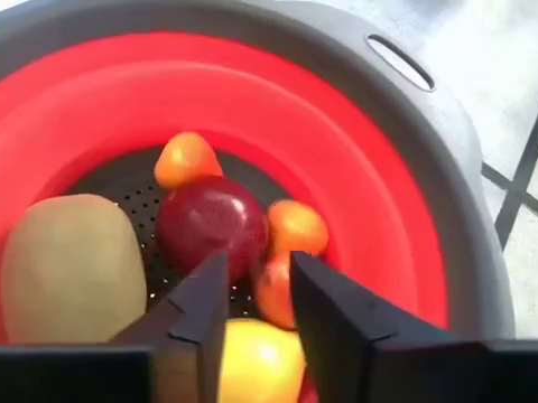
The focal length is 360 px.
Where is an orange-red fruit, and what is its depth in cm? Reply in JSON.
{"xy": [188, 162], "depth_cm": 17.1}
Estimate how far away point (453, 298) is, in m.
0.119
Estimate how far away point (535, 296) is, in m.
1.368
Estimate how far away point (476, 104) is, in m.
1.802
